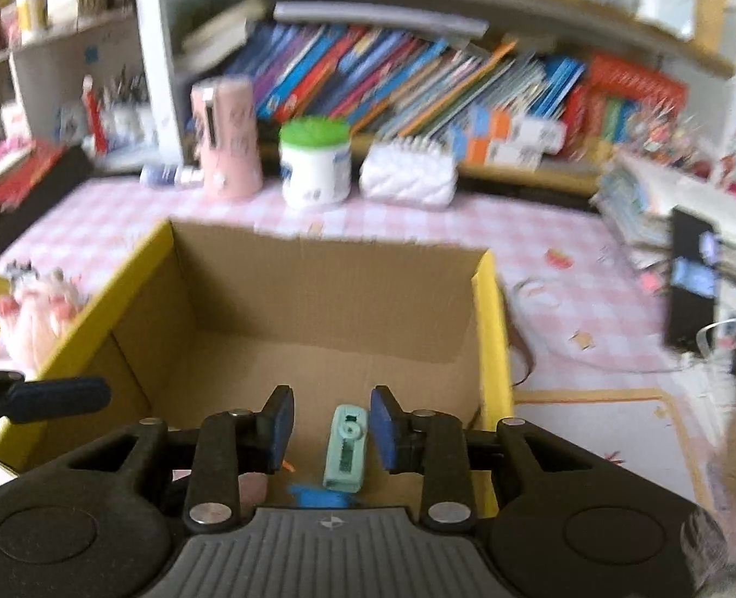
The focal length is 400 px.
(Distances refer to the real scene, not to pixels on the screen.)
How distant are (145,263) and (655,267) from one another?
547 millimetres

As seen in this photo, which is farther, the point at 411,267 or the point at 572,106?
the point at 572,106

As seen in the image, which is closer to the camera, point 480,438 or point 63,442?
point 480,438

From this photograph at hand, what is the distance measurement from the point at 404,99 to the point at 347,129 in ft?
0.496

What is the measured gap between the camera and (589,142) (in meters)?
0.608

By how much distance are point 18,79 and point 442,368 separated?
0.938 metres

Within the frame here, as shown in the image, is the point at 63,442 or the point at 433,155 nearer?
the point at 63,442

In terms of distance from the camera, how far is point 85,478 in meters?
0.053

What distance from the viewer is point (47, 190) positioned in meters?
0.510

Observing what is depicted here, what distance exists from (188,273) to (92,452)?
0.856 feet

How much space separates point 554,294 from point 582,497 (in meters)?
0.397

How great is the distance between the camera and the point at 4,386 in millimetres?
113

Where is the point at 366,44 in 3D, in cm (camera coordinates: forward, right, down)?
(52.3, 0.7, -37.9)

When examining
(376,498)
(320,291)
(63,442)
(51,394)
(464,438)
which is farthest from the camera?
(320,291)

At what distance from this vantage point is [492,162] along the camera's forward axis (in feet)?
1.870

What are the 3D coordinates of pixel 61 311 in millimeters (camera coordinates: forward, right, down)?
(270, -255, 11)

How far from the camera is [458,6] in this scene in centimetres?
50.6

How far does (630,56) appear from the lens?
0.593 meters

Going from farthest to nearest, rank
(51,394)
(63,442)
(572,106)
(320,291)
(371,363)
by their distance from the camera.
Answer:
1. (572,106)
2. (371,363)
3. (320,291)
4. (63,442)
5. (51,394)

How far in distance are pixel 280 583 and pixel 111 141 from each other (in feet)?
2.918

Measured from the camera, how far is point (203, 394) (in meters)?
0.297

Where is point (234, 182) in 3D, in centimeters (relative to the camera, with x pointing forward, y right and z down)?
(51.1, -17.7, -15.7)

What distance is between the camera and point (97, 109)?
508mm
